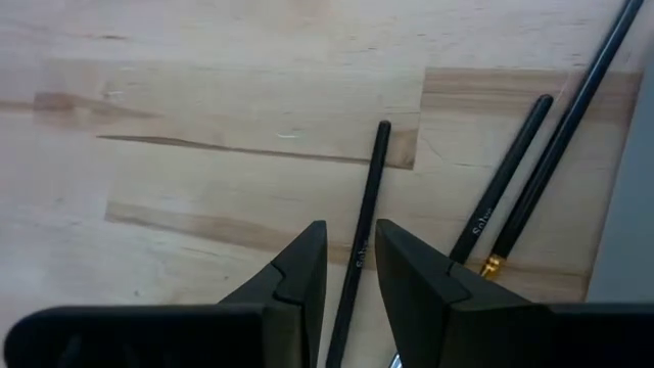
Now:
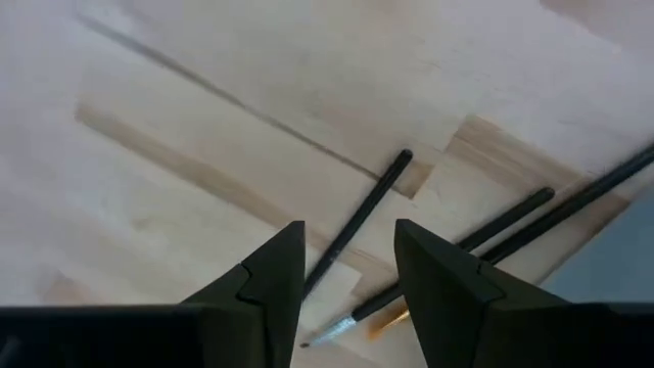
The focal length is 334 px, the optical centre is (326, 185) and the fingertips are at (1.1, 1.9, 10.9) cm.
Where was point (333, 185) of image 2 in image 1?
[331, 187]
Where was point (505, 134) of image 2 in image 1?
[469, 70]
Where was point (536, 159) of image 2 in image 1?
[516, 77]
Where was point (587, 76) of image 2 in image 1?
out of view
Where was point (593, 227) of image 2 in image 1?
[622, 116]
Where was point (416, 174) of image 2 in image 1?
[405, 143]
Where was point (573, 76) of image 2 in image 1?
out of view
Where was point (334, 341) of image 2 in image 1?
out of view
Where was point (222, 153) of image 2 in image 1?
[227, 199]
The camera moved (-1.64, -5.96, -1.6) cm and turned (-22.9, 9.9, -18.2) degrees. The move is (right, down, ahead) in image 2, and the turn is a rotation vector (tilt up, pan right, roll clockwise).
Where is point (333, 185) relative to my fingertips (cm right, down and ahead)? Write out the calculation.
Match in image 1: (331, 187)
Lens distortion: small
Without the rotation = (331, 187) rotated by (22.9, -9.9, 18.2) degrees = (293, 39)
Shift in y = 39 - 185 = -146 px
Pixels from centre = 39 - 185 = -146 px
Depth = (focal length * move down - pixels from centre * move ahead) / shift = (334 * (-5.96) - (-146) * (-1.6)) / (-146) = (-1990.64 - 233.6) / (-146) = -2224.24 / (-146) = 15.2 cm
Right of the camera = (x - centre x) * depth / focal length = (333 - 326) * 15.2 / 334 = 0.3 cm
Down from the camera = (y - centre y) * depth / focal length = (185 - 185) * 15.2 / 334 = 0.0 cm
From the fingertips = (right, down, depth) - fingertips = (0.3, 0.0, 15.2) - (1.1, 1.9, 10.9) = (-0.8, -1.9, 4.3) cm
Between the fingers? no
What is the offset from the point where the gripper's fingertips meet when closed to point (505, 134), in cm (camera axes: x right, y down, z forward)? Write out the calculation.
Match in image 1: (469, 70)
Lens distortion: small
Without the rotation = (469, 70) rotated by (22.9, -9.9, 18.2) degrees = (483, -39)
Shift in y = -39 - 134 = -173 px
Pixels from centre = -39 - 185 = -224 px
Depth = (focal length * move down - pixels from centre * move ahead) / shift = (334 * (-5.96) - (-224) * (-1.6)) / (-173) = (-1990.64 - 358.4) / (-173) = -2349.04 / (-173) = 13.6 cm
Right of the camera = (x - centre x) * depth / focal length = (505 - 326) * 13.6 / 334 = 7.3 cm
Down from the camera = (y - centre y) * depth / focal length = (134 - 185) * 13.6 / 334 = -2.1 cm
From the fingertips = (right, down, depth) - fingertips = (7.3, -2.1, 13.6) - (1.1, 1.9, 10.9) = (6.2, -4.0, 2.7) cm
Between the fingers? no
